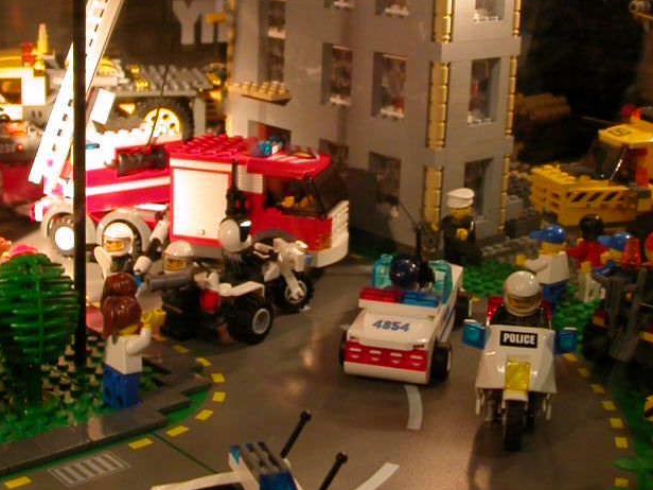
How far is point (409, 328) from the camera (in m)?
0.48
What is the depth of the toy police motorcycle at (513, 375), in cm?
43.3
